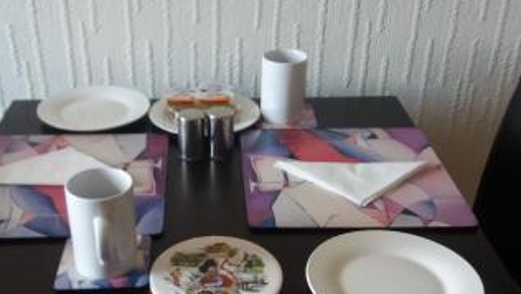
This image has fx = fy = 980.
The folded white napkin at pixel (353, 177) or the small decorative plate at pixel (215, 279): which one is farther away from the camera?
The folded white napkin
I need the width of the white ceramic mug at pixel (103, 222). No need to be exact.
7 centimeters
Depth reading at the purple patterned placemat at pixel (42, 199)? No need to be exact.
124 centimeters
